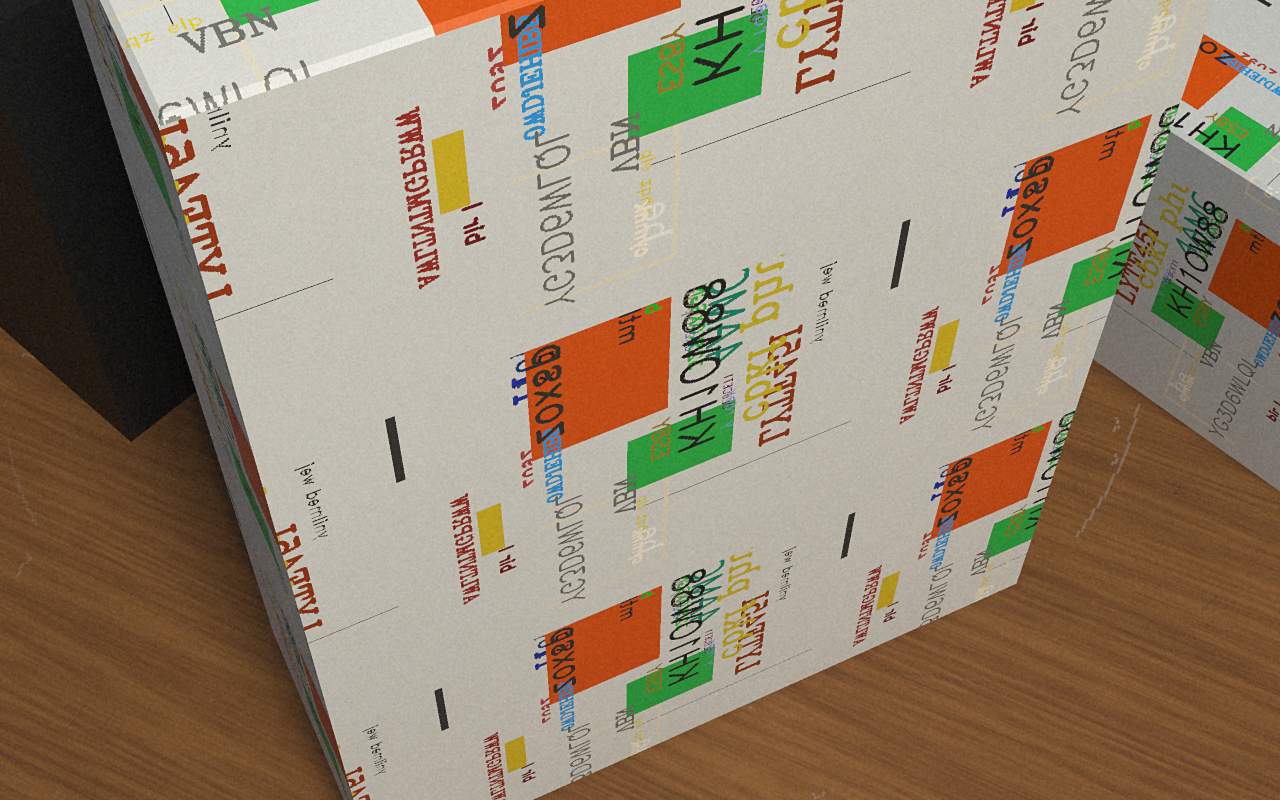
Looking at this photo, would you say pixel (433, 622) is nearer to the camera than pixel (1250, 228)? yes
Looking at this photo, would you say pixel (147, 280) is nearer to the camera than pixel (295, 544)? no
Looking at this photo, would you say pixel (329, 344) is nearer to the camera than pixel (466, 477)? yes
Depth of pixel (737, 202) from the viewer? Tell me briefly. The camera depth at pixel (737, 202) is 246 mm.
